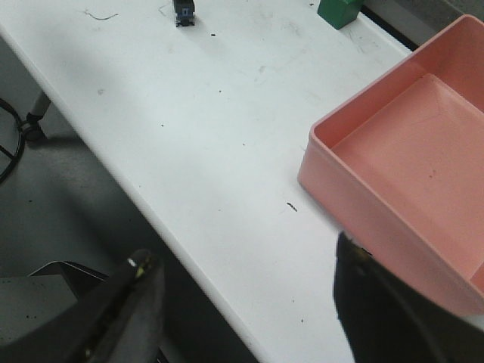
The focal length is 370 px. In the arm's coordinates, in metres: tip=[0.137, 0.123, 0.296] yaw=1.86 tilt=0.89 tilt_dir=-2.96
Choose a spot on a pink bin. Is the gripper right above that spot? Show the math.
Pink bin: at (394, 160)
Spot straight below the gripper: (210, 353)
Gap right in the image ≈ 0.230 m
Gap up in the image ≈ 0.224 m
Image right, in the arm's axes = (cos(yaw), sin(yaw)) = (cos(1.86), sin(1.86)) = (-0.285, 0.958)
Image up, in the arm's axes = (-sin(yaw), cos(yaw)) = (-0.958, -0.285)
Move = gap right · image right + gap up · image up = 0.230 · (-0.285, 0.958) + 0.224 · (-0.958, -0.285) = (-0.280, 0.157) m
Target = tip + move = (0.137, 0.123) + (-0.280, 0.157) = (-0.143, 0.280) m
Distance to move = √((-0.280)² + 0.157²) = 0.321 m
Lined up (within 0.02 m)? 0.321 ≥ 0.02, so no
